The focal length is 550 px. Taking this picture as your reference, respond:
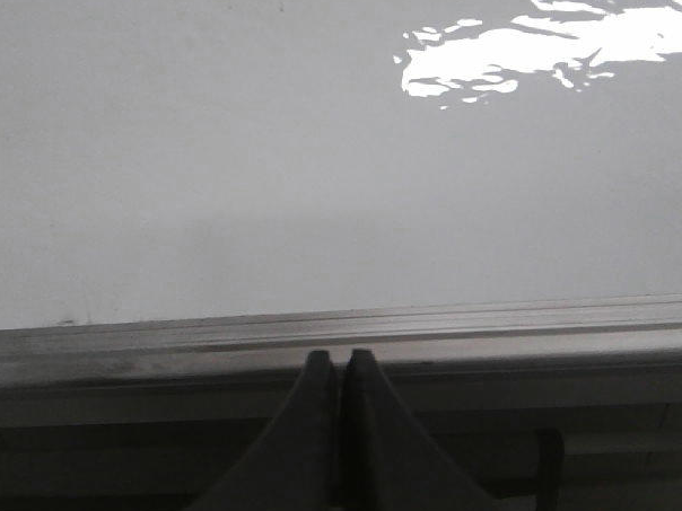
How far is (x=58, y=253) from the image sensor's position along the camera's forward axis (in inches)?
8.69

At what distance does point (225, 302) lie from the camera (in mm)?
223

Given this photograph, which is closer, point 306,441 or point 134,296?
point 306,441

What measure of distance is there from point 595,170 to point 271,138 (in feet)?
0.439

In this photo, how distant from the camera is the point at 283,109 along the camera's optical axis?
22.7cm

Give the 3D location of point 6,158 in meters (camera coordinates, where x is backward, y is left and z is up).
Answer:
(-0.221, 0.133, 0.039)

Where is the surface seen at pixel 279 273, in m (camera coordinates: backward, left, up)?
(-0.224, 0.025, -0.007)

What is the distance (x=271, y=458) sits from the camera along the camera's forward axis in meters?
0.074

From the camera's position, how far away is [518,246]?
227mm

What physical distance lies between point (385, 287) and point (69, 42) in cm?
16.1

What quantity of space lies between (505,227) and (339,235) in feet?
0.223

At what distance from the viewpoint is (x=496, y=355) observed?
177 millimetres

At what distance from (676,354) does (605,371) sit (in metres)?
0.022

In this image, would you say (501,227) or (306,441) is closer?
(306,441)

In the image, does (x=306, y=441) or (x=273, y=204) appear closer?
(x=306, y=441)

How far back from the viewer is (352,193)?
0.227 metres

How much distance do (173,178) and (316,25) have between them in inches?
3.40

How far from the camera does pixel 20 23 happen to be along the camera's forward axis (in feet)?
0.720

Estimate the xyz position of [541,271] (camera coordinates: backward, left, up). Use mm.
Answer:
(-227, -81, -6)

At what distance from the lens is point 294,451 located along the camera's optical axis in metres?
0.076

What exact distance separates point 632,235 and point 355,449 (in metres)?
0.187
